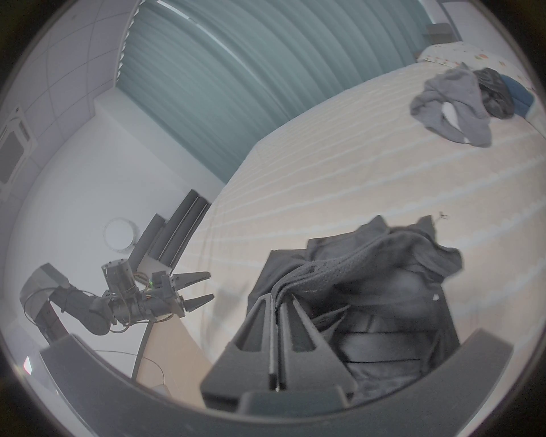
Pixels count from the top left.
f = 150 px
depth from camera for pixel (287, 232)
Around 0.324 m.
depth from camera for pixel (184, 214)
Around 2.050 m.
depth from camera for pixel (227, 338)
Around 0.239 m.
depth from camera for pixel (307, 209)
Around 0.324 m.
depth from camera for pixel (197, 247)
Around 0.651 m.
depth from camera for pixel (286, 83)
Around 1.031 m.
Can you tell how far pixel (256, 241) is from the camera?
It's about 0.378 m away.
